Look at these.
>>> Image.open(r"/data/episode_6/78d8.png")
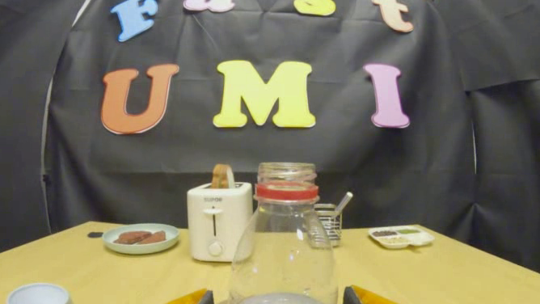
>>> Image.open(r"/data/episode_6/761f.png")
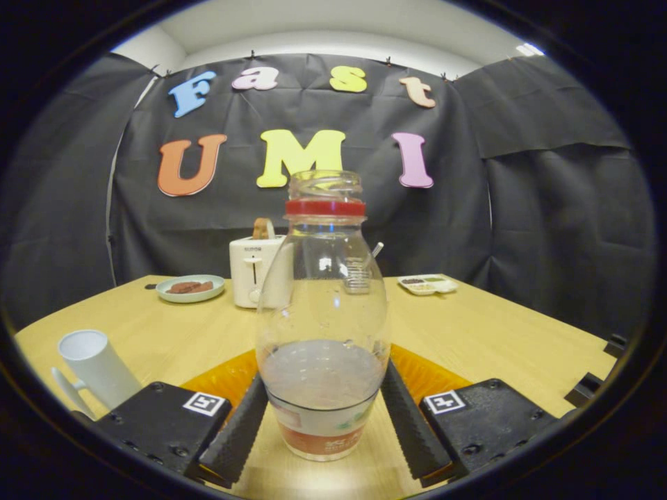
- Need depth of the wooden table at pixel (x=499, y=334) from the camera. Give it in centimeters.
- 28.8cm.
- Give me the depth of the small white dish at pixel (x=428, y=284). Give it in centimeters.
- 56.5cm.
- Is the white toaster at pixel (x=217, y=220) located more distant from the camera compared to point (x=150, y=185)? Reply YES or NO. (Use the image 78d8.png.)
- NO.
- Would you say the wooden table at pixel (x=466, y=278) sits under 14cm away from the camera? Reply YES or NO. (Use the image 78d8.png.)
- NO.
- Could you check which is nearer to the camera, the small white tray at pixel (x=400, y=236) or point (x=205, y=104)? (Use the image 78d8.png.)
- The small white tray at pixel (x=400, y=236).
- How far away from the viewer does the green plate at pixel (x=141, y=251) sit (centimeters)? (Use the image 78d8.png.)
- 45.9cm.
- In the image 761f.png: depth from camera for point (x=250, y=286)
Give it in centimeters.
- 40.8cm.
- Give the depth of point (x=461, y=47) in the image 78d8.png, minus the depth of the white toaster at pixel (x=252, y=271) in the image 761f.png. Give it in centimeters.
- 49.3cm.
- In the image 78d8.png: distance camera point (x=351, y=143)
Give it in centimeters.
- 83.2cm.
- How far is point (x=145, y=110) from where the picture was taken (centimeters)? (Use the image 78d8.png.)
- 84.8cm.
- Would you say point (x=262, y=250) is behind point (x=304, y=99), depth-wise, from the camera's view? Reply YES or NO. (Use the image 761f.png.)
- NO.
